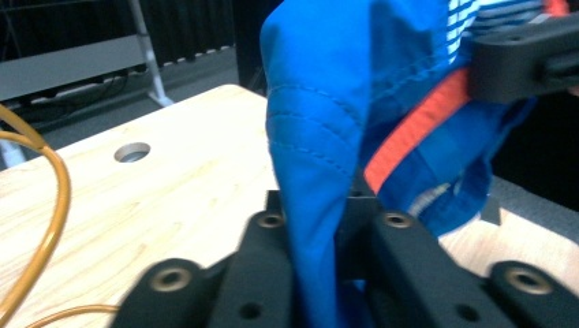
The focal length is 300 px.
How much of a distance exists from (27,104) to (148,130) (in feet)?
5.846

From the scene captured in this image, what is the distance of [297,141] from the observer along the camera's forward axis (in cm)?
6.9

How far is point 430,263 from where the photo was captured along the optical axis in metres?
0.061

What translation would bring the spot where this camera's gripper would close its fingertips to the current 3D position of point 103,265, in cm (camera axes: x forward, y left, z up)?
(17.7, 19.4, -9.3)

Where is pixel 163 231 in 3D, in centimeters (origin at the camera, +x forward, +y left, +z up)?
(32.4, 13.9, -7.4)

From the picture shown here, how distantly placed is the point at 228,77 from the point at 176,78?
0.362 meters

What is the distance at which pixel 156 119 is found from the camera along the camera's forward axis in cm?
50.6

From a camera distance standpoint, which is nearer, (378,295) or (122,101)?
(378,295)

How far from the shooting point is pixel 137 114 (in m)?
1.692

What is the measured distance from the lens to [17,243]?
12.16 inches

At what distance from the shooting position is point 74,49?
1.407 m

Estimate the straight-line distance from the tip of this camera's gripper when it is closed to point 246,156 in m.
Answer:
0.324

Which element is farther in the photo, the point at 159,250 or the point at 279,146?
the point at 159,250

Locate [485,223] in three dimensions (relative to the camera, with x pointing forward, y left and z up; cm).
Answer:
(33.7, -22.4, -6.8)

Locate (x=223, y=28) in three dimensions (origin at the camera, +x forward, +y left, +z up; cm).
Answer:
(235.3, 52.9, 108.6)

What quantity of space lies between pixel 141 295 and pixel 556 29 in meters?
0.114

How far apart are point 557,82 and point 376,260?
0.068m

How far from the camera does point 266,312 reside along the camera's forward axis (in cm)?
5.0

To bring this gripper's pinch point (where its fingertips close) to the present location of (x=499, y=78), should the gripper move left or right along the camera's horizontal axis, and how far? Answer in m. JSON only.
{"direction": "right", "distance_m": 0.048}

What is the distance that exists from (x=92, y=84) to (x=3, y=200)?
1.841 metres

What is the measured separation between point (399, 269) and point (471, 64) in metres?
0.063

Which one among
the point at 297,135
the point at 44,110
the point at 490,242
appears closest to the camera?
the point at 297,135

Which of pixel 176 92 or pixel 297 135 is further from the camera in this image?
pixel 176 92

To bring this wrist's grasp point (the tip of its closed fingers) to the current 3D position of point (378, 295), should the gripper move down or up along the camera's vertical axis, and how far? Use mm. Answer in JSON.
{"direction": "down", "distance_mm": 25}

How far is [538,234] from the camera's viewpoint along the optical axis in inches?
12.87

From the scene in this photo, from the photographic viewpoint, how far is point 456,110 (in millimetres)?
120

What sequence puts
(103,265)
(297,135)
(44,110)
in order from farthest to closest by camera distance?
(44,110), (103,265), (297,135)
